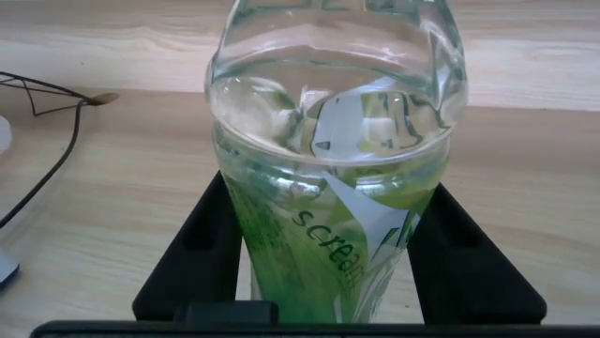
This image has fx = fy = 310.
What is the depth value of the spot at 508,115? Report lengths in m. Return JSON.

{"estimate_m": 0.392}

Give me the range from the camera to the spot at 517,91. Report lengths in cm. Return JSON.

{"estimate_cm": 38.4}

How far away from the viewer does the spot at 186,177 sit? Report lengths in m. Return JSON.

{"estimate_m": 0.338}

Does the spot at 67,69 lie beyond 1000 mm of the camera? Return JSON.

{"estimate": false}

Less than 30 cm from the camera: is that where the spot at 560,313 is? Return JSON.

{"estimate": true}

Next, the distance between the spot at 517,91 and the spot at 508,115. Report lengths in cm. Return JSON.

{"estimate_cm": 3.0}

